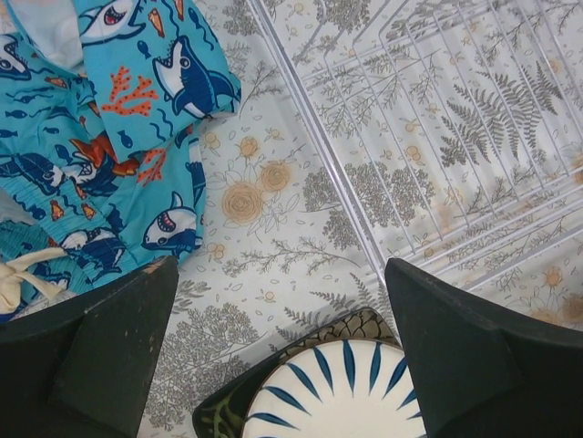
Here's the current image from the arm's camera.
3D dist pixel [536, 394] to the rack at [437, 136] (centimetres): 34.4
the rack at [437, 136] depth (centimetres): 36.4
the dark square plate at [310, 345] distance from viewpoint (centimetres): 31.8
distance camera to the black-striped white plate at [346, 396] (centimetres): 31.7
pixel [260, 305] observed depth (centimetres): 34.3
